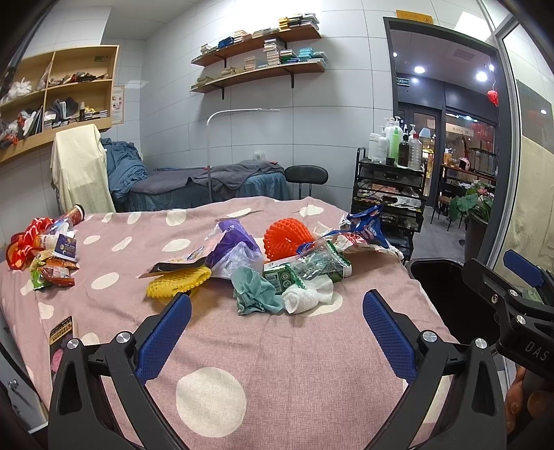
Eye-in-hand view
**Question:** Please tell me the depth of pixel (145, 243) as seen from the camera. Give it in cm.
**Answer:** 45.9

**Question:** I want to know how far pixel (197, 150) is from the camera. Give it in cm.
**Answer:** 195.5

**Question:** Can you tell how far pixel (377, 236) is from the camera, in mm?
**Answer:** 318

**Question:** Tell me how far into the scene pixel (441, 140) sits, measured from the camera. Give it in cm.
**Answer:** 304.9

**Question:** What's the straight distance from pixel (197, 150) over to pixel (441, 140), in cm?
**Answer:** 438.9

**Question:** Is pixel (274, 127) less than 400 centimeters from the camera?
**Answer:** Yes

